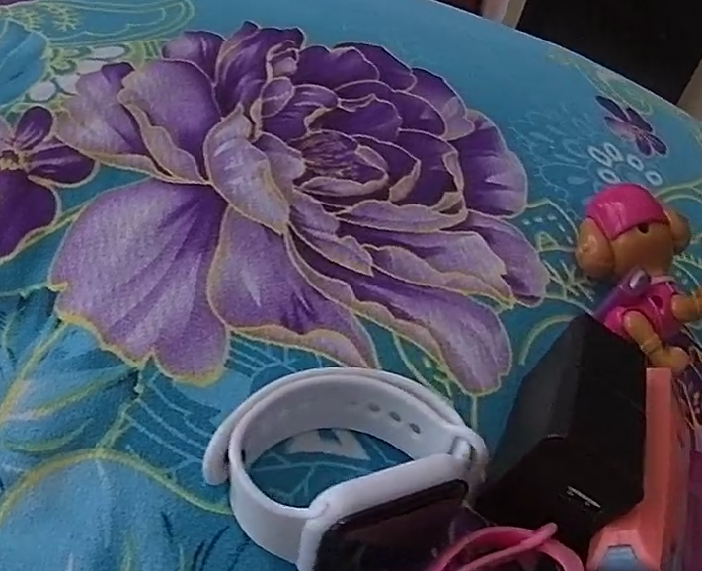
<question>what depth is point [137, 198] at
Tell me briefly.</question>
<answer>197 millimeters from the camera.</answer>
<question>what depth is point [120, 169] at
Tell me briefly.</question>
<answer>205 millimeters from the camera.</answer>
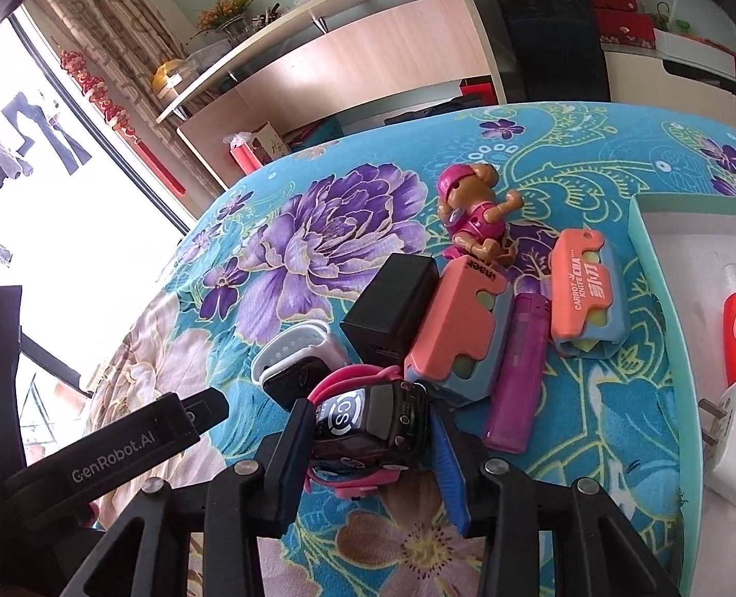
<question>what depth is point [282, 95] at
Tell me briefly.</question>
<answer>1306 millimeters from the camera.</answer>
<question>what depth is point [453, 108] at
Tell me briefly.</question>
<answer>843 millimeters from the camera.</answer>
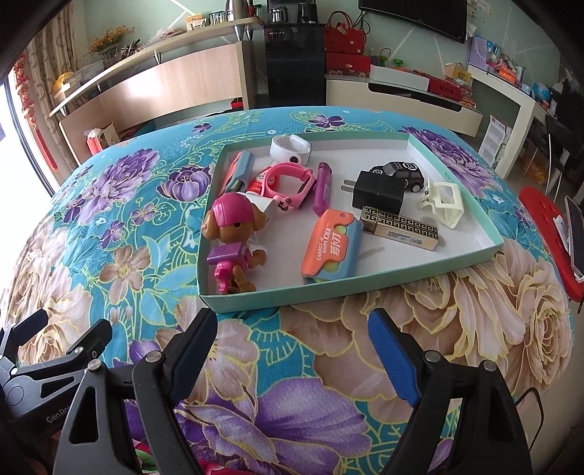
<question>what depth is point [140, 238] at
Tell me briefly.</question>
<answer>219 millimeters from the camera.</answer>
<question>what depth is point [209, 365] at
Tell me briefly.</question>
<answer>140 millimeters from the camera.</answer>
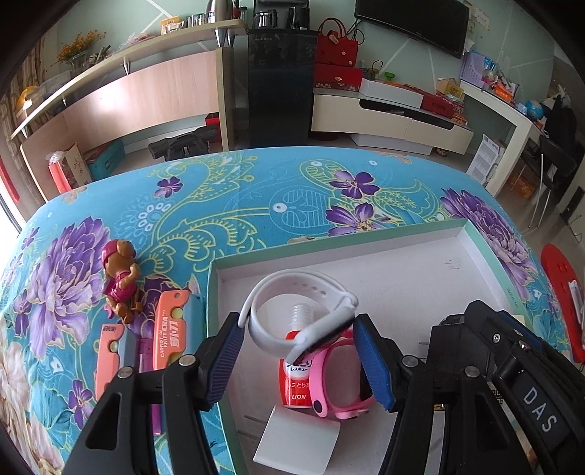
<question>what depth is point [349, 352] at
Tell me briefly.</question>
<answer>152 millimeters from the camera.</answer>
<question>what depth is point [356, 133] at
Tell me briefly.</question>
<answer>1222 millimeters from the camera.</answer>
